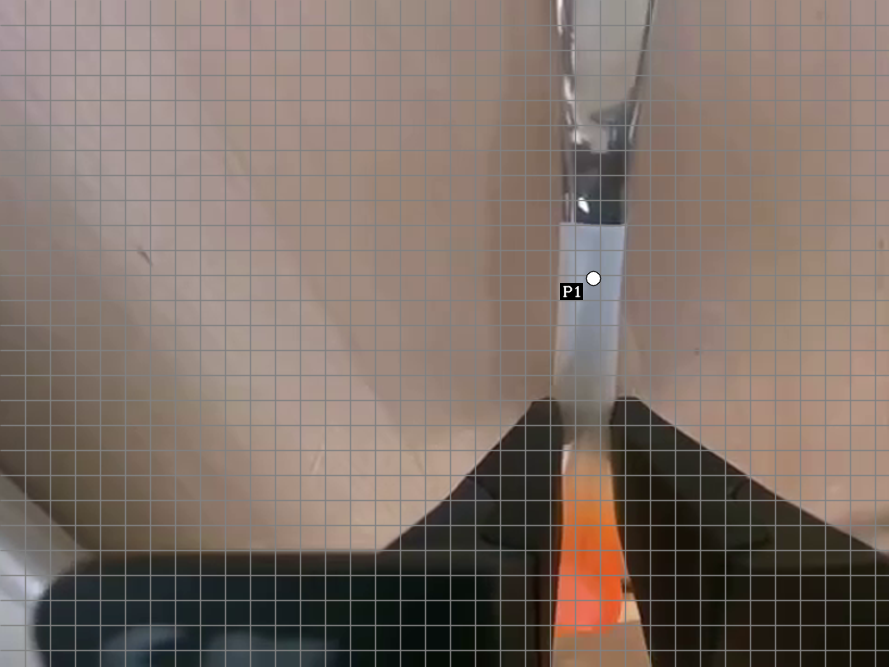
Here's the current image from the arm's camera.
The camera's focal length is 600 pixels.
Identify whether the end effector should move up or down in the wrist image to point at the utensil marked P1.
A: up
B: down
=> A
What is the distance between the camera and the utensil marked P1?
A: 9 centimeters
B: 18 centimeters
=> A
